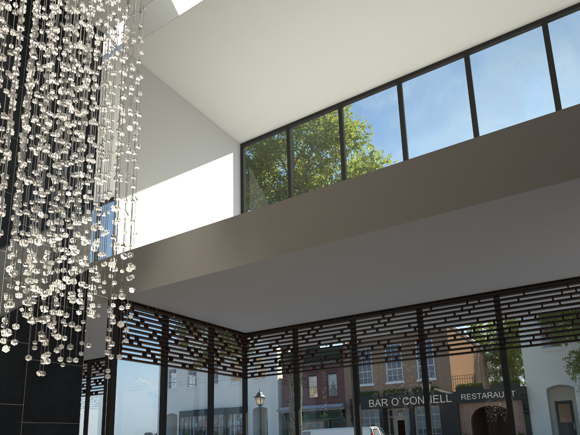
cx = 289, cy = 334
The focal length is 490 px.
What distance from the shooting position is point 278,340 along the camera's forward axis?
681 cm

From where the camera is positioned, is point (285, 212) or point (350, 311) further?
point (350, 311)

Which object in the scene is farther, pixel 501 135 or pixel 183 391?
pixel 183 391

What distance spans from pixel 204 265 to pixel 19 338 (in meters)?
1.75

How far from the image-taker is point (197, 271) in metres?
4.65

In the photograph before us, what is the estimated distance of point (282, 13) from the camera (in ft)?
18.0

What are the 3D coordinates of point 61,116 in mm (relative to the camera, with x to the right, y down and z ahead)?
(-1437, -1370, 3070)

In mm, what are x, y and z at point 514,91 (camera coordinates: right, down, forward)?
(2609, -2835, 5689)

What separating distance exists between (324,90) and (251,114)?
1134 mm

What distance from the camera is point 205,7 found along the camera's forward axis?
17.6ft

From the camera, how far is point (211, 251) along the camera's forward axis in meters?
4.60

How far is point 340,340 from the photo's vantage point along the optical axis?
20.7ft

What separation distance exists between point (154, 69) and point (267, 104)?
1.58 meters

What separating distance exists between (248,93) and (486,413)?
516 cm

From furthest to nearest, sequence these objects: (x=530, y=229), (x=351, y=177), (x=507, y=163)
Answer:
(x=351, y=177) > (x=530, y=229) > (x=507, y=163)

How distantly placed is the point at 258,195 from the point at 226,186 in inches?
19.9

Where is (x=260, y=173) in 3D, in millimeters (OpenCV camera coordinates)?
(-450, -2498, 7541)

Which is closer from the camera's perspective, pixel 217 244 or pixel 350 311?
pixel 217 244

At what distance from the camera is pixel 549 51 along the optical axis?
5529 mm

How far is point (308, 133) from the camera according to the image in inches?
282

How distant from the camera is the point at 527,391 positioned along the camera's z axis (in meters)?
5.09

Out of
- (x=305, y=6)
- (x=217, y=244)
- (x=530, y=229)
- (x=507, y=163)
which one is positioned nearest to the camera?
(x=507, y=163)

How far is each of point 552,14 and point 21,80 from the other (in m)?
5.78
